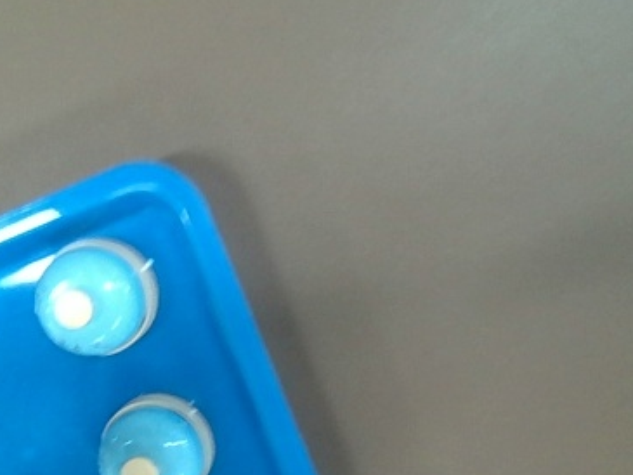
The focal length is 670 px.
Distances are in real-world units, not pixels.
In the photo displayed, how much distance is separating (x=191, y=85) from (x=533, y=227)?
195mm

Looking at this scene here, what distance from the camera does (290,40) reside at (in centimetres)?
35.7

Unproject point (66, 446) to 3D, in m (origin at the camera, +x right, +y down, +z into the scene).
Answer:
(-0.150, 0.125, 0.384)

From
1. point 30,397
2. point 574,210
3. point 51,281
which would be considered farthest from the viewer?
point 30,397

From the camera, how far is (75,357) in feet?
1.24

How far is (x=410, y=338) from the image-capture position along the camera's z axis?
1.206 feet

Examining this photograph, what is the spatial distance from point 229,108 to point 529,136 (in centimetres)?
15.6

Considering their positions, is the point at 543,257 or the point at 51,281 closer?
the point at 51,281

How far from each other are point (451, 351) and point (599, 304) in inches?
3.17

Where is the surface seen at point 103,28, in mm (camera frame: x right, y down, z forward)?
(-114, -111, 363)

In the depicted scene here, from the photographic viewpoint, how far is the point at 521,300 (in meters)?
0.36

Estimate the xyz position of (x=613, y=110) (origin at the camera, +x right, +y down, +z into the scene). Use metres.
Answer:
(0.148, -0.063, 0.350)

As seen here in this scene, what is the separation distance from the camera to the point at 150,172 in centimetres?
33.5

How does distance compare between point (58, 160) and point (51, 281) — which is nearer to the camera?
point (51, 281)

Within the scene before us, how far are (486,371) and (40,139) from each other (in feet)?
0.91

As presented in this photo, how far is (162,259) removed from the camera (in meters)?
0.37

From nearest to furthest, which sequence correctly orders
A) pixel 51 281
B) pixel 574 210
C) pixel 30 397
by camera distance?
1. pixel 51 281
2. pixel 574 210
3. pixel 30 397

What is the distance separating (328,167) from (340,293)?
0.224 ft

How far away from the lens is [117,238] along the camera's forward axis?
369mm

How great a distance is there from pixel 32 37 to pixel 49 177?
0.07 m

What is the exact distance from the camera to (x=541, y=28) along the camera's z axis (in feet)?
1.14

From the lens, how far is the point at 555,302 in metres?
0.36

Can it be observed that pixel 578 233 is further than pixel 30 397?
No
